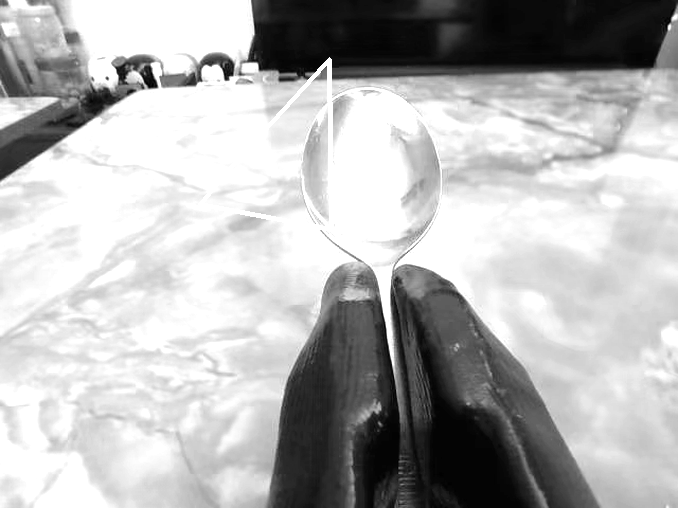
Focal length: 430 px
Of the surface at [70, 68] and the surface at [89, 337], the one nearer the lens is the surface at [89, 337].
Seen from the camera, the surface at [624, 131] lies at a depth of 419mm.
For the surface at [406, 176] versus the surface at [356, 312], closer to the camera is the surface at [356, 312].
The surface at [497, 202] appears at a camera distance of 302mm.
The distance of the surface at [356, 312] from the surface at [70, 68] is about 1278mm.
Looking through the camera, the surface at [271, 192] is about 331mm away.
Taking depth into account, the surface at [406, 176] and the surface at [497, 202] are 208mm apart.
